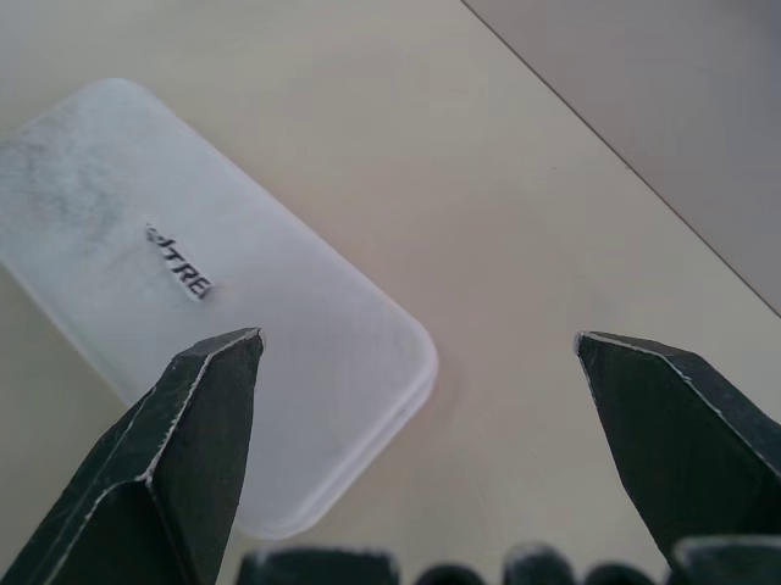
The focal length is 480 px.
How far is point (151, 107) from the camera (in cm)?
23.4
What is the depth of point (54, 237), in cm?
20.3
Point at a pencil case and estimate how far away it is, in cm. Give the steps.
Pixel: (183, 317)
Opposite edges: (108, 381), (284, 206)
Size in pixels = √((284 - 108)² + (381 - 206)²) = 248 px
Actual size ≈ 9.8 cm
Depth = focal length · actual size / size in pixels = 480 · 9.8 / 248 = 19.0 cm
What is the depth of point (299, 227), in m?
0.20
